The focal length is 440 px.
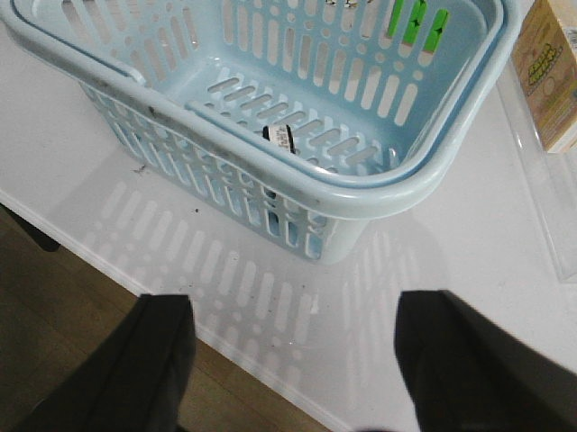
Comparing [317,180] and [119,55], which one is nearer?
[317,180]

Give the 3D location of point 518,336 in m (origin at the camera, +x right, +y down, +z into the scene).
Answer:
(0.199, 0.112, 0.382)

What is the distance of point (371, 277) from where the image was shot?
1.324ft

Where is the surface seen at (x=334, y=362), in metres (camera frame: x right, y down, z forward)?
(0.040, 0.130, 0.368)

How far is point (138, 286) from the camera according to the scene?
394mm

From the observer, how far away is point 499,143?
48.0 centimetres

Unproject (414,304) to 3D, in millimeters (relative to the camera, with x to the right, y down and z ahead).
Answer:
(31, 24, 107)

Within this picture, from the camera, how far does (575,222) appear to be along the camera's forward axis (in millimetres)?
437

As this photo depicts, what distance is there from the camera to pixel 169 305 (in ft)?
0.351

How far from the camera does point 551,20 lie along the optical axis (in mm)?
455

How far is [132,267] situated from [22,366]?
896 millimetres

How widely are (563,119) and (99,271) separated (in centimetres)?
46.4

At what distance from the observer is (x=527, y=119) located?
0.496m

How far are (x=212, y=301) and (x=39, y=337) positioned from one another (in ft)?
3.064

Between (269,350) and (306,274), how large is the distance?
74 mm

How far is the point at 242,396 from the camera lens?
1054mm

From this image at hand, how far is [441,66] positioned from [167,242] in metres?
0.285

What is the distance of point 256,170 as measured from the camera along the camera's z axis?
0.242 meters

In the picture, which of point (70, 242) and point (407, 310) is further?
point (70, 242)

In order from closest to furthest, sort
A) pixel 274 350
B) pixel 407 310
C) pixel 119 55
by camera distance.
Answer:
1. pixel 407 310
2. pixel 274 350
3. pixel 119 55

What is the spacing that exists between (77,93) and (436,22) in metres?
0.377

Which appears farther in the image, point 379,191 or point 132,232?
point 132,232

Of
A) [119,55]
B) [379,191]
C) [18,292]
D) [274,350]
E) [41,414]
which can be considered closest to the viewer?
[41,414]
